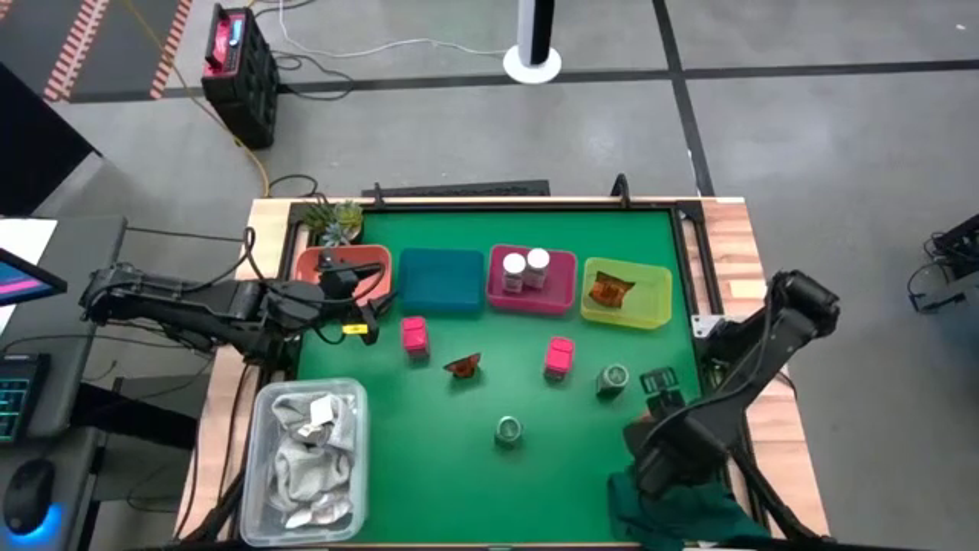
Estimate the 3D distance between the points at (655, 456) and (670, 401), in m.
0.136
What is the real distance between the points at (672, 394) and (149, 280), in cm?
83.9
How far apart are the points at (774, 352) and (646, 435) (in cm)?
23.8
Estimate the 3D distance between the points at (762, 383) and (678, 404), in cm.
19.9
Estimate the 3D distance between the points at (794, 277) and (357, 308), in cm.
66.3
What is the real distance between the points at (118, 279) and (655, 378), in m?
0.841
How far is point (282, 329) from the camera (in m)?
0.760
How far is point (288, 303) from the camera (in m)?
0.690
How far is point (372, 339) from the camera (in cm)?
79.6
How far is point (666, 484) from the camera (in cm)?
65.9
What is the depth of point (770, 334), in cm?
61.3
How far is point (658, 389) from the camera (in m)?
0.782
